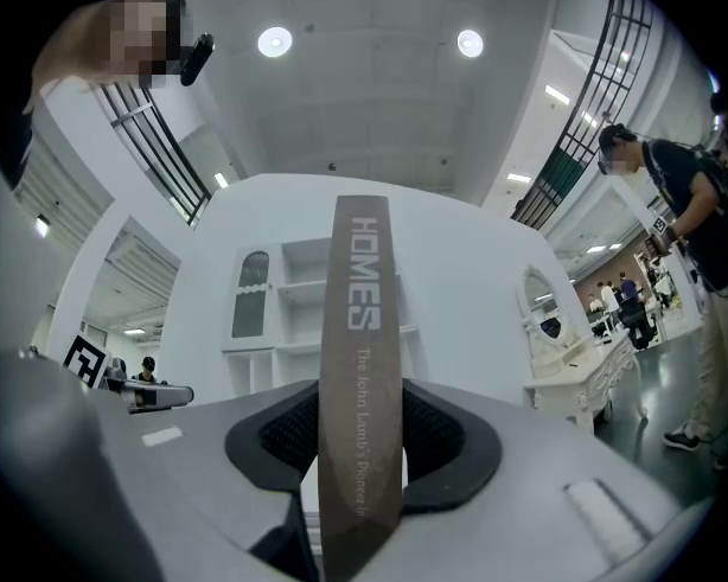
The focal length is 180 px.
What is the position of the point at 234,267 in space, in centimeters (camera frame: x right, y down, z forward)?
(-80.6, -14.5, 96.8)

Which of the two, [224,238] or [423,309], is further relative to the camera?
[224,238]

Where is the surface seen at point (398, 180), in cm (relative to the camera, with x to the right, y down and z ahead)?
(99.5, -313.4, 456.3)

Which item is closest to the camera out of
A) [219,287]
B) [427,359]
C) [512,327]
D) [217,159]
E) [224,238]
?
[427,359]

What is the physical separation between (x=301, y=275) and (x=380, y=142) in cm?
428.6

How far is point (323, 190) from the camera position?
1.825 meters

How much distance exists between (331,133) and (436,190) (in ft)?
11.407

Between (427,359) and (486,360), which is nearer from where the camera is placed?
(427,359)

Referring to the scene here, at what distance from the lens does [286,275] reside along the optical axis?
3.622 feet

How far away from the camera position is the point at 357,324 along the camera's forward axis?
0.361ft

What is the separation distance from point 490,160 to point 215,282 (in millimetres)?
5812

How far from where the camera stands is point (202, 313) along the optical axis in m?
1.128

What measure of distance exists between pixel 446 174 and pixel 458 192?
644mm

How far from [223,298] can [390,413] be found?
1555 mm

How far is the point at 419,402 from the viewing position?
83 millimetres

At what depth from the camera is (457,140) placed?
359.5 centimetres

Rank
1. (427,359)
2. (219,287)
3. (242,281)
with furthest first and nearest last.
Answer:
(219,287) → (242,281) → (427,359)

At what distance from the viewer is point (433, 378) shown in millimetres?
773

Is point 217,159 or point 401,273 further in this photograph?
point 217,159

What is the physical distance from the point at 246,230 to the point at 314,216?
2.328ft

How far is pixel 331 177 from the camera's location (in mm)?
1979

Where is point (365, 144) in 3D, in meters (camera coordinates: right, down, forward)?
(0.042, -3.539, 3.587)

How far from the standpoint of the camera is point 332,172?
4.055 m
